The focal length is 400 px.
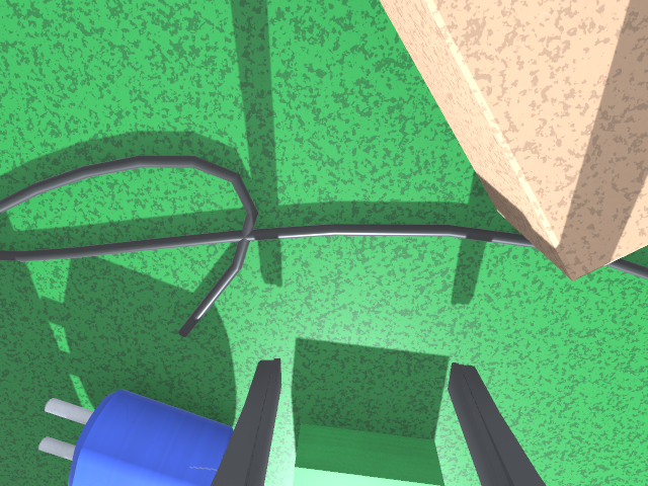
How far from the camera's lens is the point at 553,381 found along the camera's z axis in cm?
13.1

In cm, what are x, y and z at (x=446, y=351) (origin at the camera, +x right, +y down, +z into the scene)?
(3.9, 3.5, 12.9)

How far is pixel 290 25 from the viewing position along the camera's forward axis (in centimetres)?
9.6

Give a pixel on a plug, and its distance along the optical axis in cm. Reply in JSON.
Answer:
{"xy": [139, 443], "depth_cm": 12.4}

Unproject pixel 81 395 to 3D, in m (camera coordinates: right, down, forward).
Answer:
(-0.088, 0.055, 0.146)

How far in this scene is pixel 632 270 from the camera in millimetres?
111

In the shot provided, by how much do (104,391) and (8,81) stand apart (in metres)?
0.103

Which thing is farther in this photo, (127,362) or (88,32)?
(127,362)

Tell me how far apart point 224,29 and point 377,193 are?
2.20 inches

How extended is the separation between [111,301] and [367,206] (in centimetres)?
8.7

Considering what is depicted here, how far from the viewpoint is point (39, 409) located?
15.0 cm

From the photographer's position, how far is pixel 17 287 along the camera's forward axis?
0.130 m

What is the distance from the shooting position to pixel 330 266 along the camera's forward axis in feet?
0.393

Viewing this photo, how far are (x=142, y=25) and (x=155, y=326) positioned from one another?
0.289 ft

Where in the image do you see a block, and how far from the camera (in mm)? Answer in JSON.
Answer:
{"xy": [363, 459], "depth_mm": 134}

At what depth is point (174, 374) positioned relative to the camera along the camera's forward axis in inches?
5.49

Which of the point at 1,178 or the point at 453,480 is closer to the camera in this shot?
the point at 1,178

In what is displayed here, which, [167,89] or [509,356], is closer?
[167,89]

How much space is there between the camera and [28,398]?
14.8 centimetres
